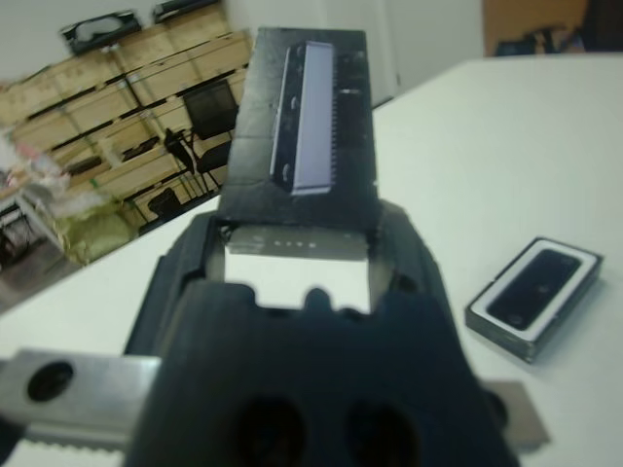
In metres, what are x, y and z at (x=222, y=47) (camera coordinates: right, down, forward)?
(-0.602, -1.573, 2.399)

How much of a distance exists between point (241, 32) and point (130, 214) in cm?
176.4

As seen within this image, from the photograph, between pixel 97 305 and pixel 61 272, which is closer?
pixel 97 305

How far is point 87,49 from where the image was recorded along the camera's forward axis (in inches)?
81.22

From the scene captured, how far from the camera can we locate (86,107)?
223.9 cm

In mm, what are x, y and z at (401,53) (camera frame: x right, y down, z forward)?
(925, -1571, 2470)

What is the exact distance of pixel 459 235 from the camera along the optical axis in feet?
0.992

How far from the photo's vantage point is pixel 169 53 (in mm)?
2307

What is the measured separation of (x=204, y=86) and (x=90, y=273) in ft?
6.897

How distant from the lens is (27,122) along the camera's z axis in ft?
6.992

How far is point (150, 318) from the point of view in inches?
2.56

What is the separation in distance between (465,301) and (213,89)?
2.455m

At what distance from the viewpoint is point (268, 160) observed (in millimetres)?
98

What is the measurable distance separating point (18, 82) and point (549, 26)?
11.248ft

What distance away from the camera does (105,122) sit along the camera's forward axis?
232.5 centimetres

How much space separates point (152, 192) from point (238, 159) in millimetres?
2641

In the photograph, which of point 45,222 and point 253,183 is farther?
point 45,222

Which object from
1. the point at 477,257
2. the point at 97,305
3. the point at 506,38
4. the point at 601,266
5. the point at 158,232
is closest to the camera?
the point at 601,266

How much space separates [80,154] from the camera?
7.668ft

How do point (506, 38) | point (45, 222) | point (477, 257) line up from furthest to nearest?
point (45, 222) > point (506, 38) > point (477, 257)

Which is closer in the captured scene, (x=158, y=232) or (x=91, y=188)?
(x=158, y=232)

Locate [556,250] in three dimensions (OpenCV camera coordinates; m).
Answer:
(0.209, 0.013, 0.227)

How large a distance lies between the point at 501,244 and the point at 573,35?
1.942 meters
